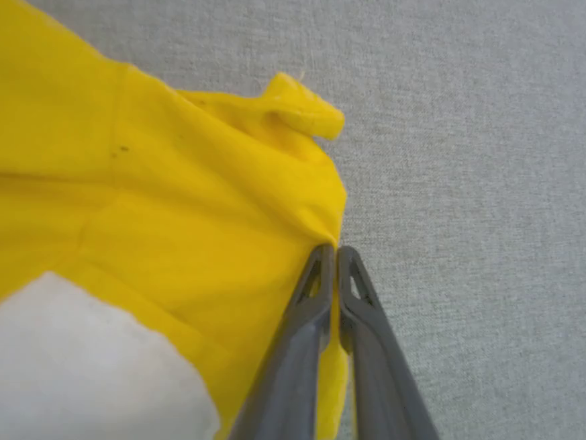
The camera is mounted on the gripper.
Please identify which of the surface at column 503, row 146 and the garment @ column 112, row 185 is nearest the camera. the garment @ column 112, row 185
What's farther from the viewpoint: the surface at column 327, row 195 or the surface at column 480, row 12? the surface at column 480, row 12
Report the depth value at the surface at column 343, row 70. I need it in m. approximately 0.120 m
